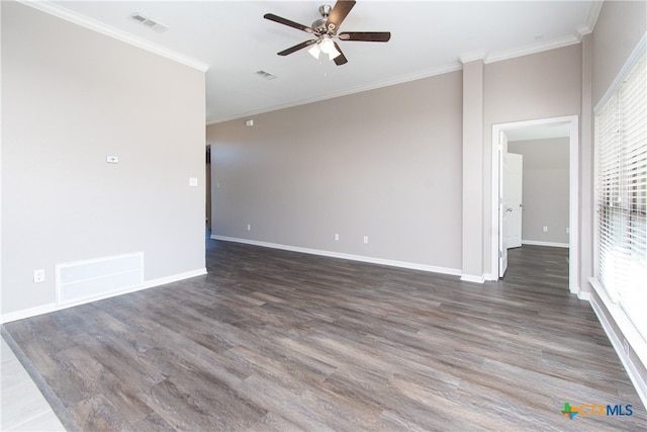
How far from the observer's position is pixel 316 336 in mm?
2473

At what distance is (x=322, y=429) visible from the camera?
1.49 metres

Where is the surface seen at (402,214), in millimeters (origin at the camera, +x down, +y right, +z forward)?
(-16, 1261, 4789)

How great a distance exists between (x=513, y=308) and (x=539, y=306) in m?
0.30

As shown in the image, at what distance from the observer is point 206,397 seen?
5.64 ft

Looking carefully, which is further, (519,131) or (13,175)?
(519,131)

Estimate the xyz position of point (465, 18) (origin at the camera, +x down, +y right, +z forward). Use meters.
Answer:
(-2.02, 1.45, 3.09)

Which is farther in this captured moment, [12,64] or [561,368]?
[12,64]

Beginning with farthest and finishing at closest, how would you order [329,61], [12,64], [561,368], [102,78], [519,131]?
[519,131], [329,61], [102,78], [12,64], [561,368]

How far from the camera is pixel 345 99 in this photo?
5316mm

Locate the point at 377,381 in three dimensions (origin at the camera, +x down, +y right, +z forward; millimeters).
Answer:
(1027, 335, 1866)

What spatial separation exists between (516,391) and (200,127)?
14.5ft

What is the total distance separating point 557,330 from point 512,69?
3.10m

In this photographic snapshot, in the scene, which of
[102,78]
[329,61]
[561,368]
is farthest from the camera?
[329,61]

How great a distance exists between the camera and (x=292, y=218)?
20.1 feet

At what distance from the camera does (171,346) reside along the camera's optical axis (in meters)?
2.29

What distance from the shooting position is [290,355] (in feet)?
7.11

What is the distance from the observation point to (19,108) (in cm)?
276

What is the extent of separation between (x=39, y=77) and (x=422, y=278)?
4771mm

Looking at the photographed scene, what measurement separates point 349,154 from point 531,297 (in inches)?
133

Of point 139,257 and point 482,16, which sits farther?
point 139,257

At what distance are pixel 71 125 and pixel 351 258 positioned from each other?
4181 mm

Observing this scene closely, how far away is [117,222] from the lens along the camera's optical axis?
345 centimetres
